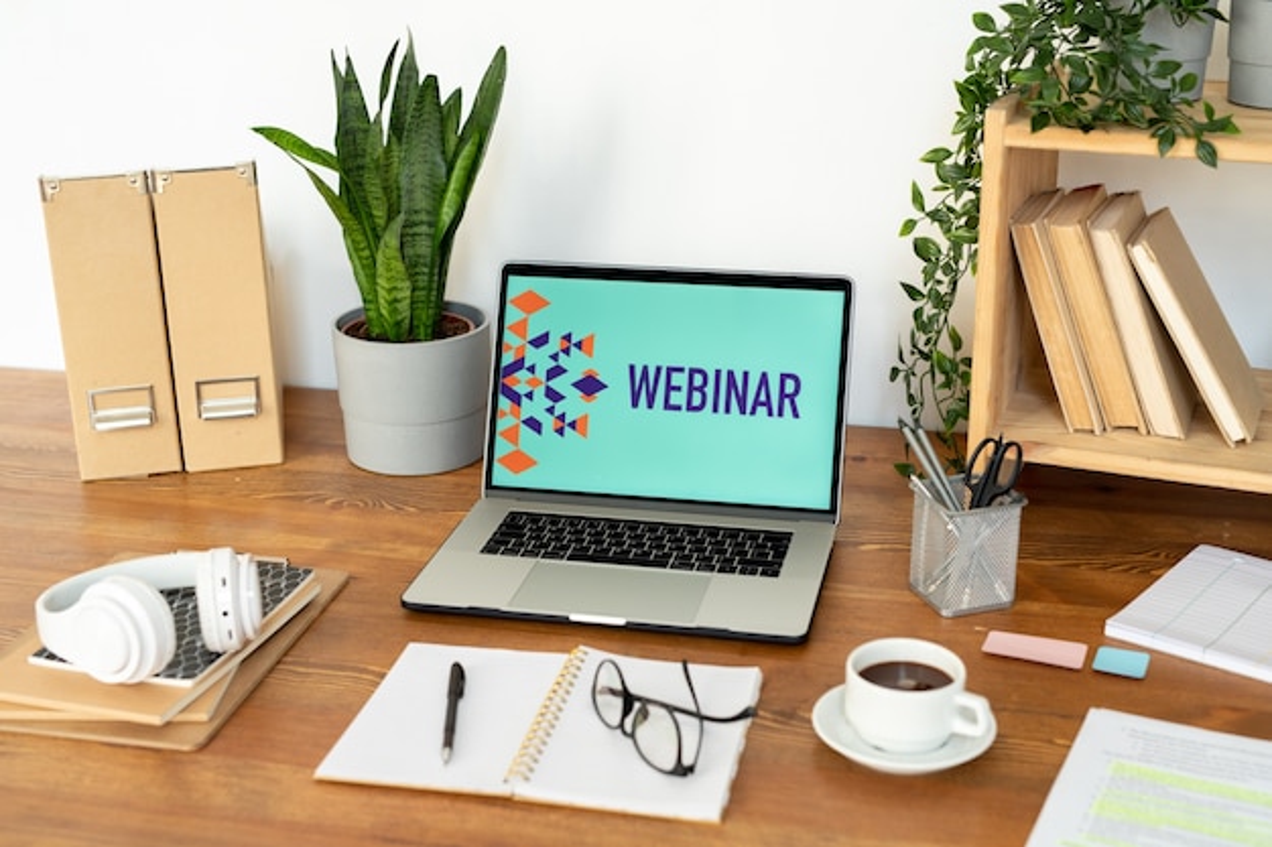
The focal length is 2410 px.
depth reading for the cardboard magazine file at (220, 317):
231 centimetres
depth reading for pixel (669, 358):
220 centimetres
depth reading for the laptop at (655, 453):
220 centimetres
depth reading for the beige book at (1140, 321):
212 centimetres
depth reading for the white headphones at (141, 616):
187 centimetres
depth reading for pixel (1179, 555):
213 centimetres
the laptop keyboard at (641, 545) z distance from camera:
213 centimetres
pixel (1092, 171) camera range:
234 centimetres
